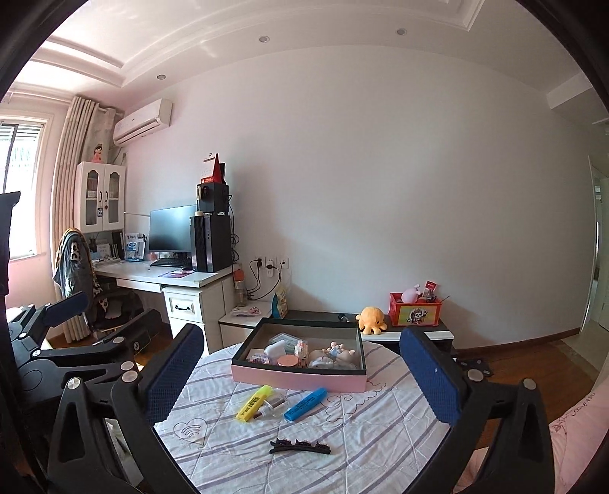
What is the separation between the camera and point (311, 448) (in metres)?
0.272

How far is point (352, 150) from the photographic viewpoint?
4.842ft

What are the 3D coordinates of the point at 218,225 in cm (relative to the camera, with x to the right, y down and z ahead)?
(-53.7, -22.7, 147.0)

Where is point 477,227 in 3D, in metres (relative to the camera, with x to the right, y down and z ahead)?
(1.312, -0.247, 1.355)

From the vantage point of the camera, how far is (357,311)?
1.616 meters

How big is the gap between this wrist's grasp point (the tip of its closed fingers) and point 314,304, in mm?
1570

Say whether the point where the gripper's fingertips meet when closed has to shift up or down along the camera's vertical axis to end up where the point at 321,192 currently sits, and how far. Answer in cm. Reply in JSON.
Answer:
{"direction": "up", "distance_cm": 50.5}

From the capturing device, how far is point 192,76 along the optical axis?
161.0cm

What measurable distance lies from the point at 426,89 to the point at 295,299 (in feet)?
6.471

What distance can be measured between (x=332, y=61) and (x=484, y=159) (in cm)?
143.0

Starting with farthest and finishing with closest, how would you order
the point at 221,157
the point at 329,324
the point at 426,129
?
1. the point at 221,157
2. the point at 426,129
3. the point at 329,324

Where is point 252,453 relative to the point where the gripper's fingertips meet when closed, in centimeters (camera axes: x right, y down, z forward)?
(-7.4, 25.7, 13.2)

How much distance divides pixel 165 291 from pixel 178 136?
1.429m

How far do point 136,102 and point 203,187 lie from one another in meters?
1.910

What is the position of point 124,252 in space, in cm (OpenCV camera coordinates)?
(-186.9, -8.9, 198.6)

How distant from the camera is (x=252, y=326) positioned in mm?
1344

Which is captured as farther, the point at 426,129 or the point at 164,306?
the point at 164,306

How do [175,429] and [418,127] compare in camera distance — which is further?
[418,127]

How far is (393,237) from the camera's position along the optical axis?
1.502 m

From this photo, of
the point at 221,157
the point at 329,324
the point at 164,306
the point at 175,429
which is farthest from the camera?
the point at 164,306

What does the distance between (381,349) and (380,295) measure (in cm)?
105.7

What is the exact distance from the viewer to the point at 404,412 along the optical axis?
13.15 inches

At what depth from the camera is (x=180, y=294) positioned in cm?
124.7

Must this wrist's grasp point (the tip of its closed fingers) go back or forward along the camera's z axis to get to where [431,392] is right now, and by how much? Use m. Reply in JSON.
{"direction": "back", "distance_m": 0.057}

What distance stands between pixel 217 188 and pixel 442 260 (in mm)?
1632

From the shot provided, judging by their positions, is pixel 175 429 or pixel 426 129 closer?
pixel 175 429

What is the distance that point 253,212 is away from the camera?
1667mm
